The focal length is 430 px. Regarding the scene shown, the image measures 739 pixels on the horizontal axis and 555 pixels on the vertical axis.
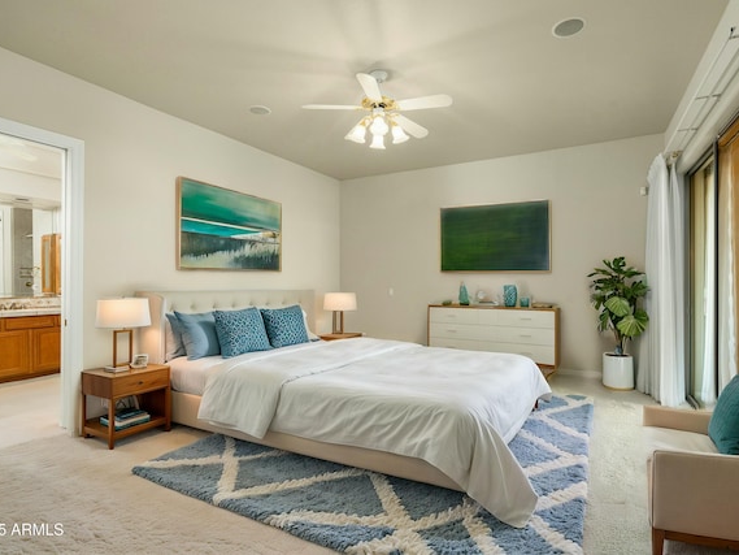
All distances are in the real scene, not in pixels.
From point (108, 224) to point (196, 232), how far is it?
34.8 inches

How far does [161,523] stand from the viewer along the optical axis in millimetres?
2150

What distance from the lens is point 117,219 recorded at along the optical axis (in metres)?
3.72

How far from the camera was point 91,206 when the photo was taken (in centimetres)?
353

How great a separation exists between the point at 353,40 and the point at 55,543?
3.17 meters

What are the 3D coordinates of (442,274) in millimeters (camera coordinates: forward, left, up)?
(5887, -1006, 36)

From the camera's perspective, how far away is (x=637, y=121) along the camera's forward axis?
4200mm

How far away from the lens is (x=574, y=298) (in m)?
5.05

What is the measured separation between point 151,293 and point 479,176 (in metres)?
4.06

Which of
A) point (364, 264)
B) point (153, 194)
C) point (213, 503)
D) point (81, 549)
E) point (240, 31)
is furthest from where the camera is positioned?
point (364, 264)

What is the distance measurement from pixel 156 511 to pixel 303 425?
0.87 meters

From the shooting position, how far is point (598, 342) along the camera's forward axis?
4.93 metres

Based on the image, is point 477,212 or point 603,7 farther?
point 477,212

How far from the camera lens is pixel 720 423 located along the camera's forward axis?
1.93 metres

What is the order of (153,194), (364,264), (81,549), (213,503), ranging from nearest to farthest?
(81,549) → (213,503) → (153,194) → (364,264)

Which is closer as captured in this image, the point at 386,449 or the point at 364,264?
the point at 386,449

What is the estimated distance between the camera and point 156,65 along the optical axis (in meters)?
3.22

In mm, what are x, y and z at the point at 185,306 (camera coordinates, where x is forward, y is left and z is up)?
(4093, 1717, -267)

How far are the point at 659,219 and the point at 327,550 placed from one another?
3915 mm

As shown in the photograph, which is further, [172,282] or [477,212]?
[477,212]

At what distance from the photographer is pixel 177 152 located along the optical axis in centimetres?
423

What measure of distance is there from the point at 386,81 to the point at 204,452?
119 inches

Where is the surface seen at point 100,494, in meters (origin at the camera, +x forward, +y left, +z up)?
(2.45, 1.49, -1.20)
